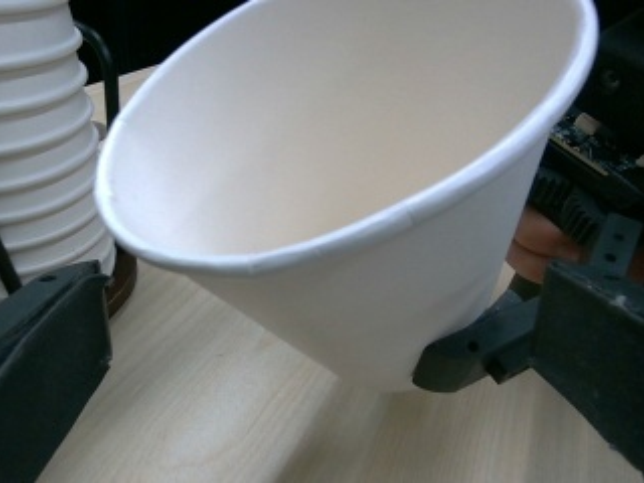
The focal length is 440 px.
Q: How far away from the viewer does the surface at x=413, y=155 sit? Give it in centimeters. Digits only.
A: 13.0
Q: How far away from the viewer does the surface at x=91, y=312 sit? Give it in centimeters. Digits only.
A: 7.8
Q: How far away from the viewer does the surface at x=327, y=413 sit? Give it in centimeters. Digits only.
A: 20.1
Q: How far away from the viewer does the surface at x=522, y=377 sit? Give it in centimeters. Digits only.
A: 24.0
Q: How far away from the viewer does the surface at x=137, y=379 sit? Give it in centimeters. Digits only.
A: 19.5
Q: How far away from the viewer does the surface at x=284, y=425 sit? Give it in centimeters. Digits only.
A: 19.2
